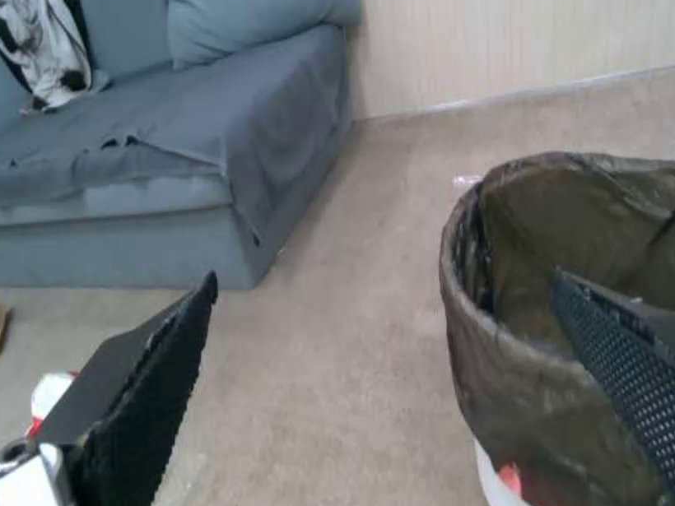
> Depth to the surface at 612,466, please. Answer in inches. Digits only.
11.7
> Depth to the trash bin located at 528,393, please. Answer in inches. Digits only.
12.6
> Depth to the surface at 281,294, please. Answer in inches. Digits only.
36.6
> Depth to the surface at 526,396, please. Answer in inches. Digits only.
12.7
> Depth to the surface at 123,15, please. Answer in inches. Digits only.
59.8
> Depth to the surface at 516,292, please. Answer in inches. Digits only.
19.6
